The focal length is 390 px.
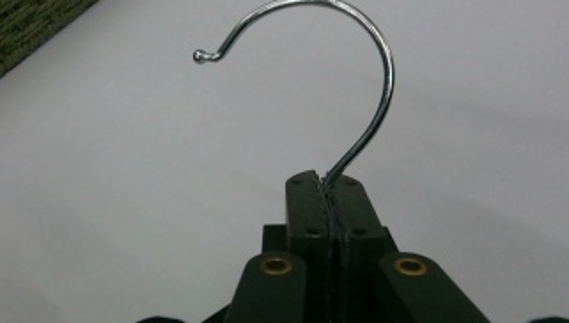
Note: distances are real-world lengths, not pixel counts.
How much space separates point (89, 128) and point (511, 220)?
22.9cm

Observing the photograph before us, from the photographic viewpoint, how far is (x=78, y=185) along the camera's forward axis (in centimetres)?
20.9

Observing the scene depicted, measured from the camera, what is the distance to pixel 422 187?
0.557ft

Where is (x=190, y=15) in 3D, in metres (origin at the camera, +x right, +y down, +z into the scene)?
(-0.068, -0.105, 0.284)

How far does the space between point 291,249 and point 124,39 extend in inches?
9.99

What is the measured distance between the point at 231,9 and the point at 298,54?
7.5 cm

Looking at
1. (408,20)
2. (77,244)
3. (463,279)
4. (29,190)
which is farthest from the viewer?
(408,20)

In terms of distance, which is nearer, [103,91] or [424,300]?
[424,300]

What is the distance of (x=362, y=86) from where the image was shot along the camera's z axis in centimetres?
21.2

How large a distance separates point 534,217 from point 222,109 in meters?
0.162

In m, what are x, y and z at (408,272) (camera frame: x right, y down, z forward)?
(0.024, 0.021, 0.072)

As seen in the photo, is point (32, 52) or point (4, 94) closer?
point (4, 94)

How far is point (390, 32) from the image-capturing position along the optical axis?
0.233 meters

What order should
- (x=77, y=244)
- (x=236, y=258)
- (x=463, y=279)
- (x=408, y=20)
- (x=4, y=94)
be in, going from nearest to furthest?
(x=463, y=279)
(x=236, y=258)
(x=77, y=244)
(x=408, y=20)
(x=4, y=94)

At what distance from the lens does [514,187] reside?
0.162 m

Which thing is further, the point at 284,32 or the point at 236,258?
the point at 284,32

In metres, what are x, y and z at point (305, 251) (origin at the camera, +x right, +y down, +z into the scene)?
(0.005, 0.019, 0.082)

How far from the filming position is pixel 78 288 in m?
0.173

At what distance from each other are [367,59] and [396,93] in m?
0.031

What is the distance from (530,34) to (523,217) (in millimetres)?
113

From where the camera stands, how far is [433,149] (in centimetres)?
18.0

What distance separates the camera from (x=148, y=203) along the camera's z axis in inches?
7.63

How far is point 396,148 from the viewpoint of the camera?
0.185 meters
